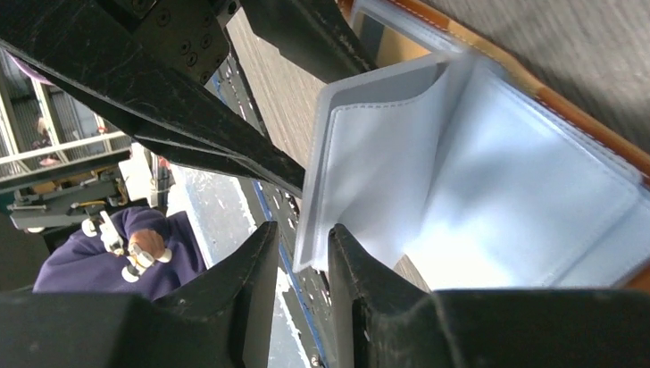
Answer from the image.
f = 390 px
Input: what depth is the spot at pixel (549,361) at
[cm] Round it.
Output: Maybe 3 centimetres.
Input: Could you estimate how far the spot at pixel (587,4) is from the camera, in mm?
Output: Looks like 103 millimetres.
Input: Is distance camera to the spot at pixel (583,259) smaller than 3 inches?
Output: no
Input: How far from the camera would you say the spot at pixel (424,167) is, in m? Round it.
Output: It's roughly 0.14 metres from the lens.
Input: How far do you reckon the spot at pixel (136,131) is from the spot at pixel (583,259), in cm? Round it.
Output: About 15 centimetres.
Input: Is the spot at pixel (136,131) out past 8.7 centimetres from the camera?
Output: yes
